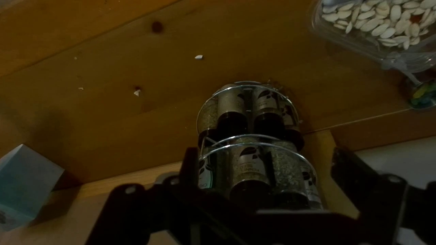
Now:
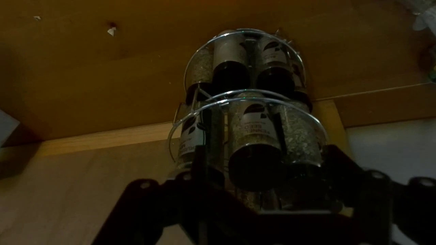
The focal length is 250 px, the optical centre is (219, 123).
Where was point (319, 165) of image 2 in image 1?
[303, 193]
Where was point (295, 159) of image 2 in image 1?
[283, 188]
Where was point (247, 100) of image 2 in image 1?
[242, 145]
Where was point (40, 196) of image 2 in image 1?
[83, 233]
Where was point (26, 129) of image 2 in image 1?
[69, 175]
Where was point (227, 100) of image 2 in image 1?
[227, 146]
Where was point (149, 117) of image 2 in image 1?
[170, 157]
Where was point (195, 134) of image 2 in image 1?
[204, 174]
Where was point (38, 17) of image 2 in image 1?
[81, 88]
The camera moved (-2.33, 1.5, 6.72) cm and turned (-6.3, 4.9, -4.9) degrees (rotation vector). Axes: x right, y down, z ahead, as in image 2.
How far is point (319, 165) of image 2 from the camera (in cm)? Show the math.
In image 1: (303, 193)
Lens distortion: small
With the camera's turn undone = (303, 193) rotated by (6.3, -4.9, 4.9) degrees = (273, 169)
Shift in x = 273 - 319 = -46 px
Pixels from centre = 273 - 219 = 54 px
Depth = (focal length · move right - pixels from centre · move ahead) / shift = (250 · (-2.33) - 54 · 6.72) / (-46) = (-582.5 - 362.88) / (-46) = -945.38 / (-46) = 20.6 cm
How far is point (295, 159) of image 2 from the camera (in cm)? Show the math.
In image 1: (283, 188)
Lens distortion: small
With the camera's turn undone = (283, 188) rotated by (6.3, -4.9, 4.9) degrees = (255, 163)
Shift in x = 255 - 295 = -40 px
Pixels from centre = 255 - 219 = 36 px
Depth = (focal length · move right - pixels from centre · move ahead) / shift = (250 · (-2.33) - 36 · 6.72) / (-40) = (-582.5 - 241.92) / (-40) = -824.42 / (-40) = 20.6 cm
